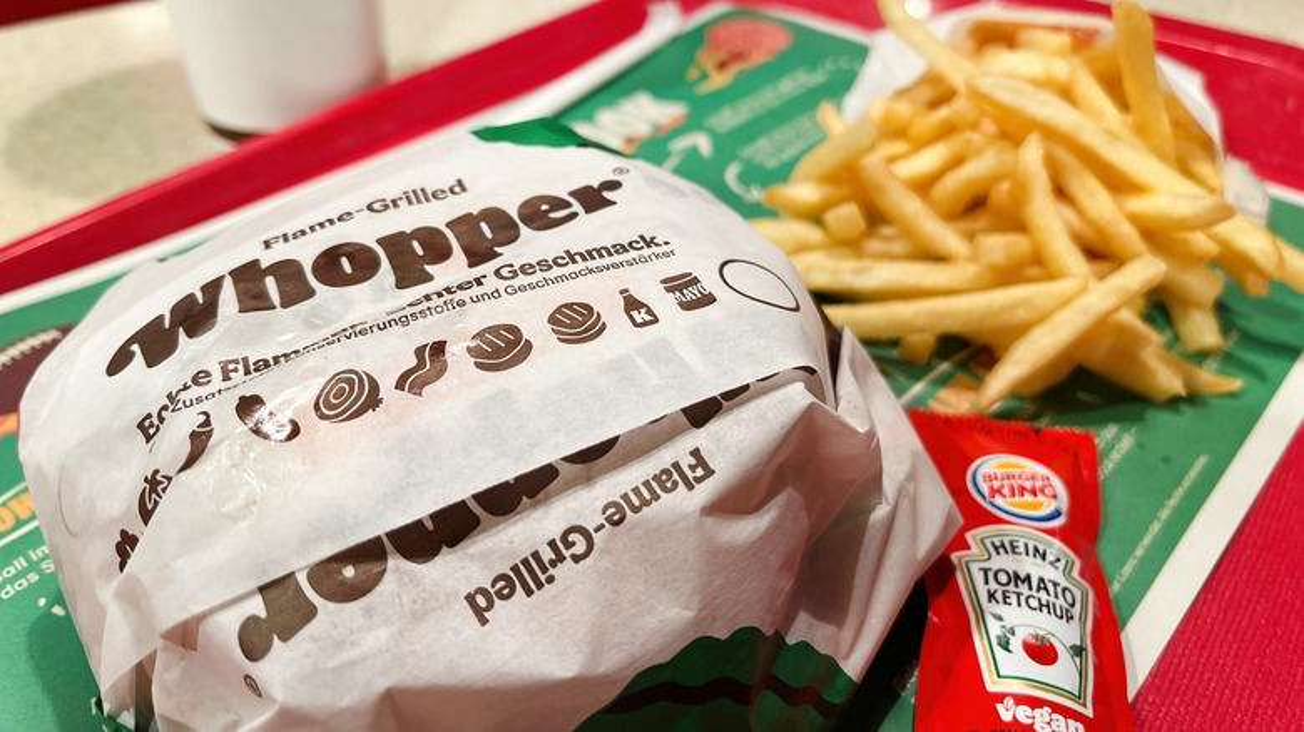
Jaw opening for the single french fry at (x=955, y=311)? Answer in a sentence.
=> Edge to edge, the single french fry at (x=955, y=311) spans 0.3 inches.
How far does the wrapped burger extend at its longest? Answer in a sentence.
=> The estimate for the length of the wrapped burger is 5.1 inches.
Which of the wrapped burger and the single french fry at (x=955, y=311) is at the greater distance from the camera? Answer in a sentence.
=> Depth comparison of the wrapped burger and the single french fry at (x=955, y=311): the farther is the single french fry.
